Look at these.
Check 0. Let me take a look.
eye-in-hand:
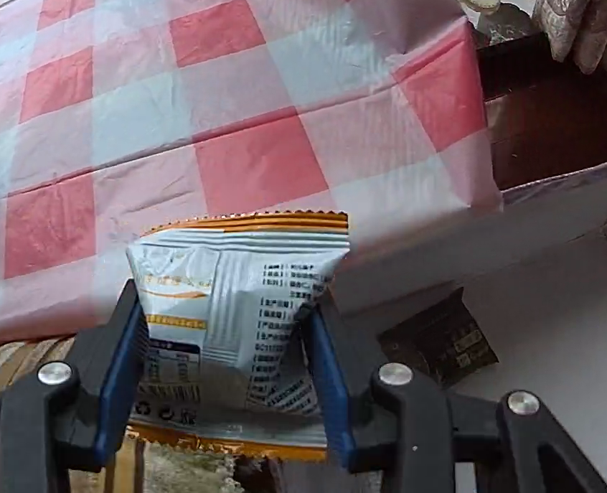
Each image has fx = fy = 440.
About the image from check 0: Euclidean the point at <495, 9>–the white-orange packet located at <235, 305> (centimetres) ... 113.8
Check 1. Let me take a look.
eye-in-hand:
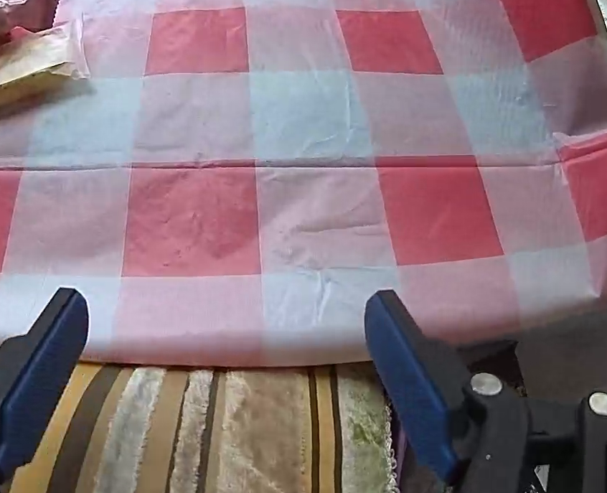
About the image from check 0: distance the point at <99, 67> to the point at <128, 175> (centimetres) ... 10.0
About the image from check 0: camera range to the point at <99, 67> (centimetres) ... 24.9
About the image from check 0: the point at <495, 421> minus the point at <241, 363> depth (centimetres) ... -2.6
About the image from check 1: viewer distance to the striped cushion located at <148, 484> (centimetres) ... 10.7
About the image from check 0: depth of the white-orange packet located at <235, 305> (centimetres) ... 10.2
